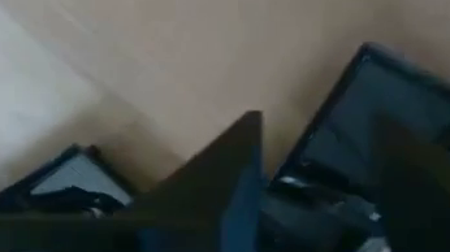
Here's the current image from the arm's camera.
required lateral move for the small glossy black square plate near (392, 139): right
depth at the small glossy black square plate near (392, 139): 0.09 meters
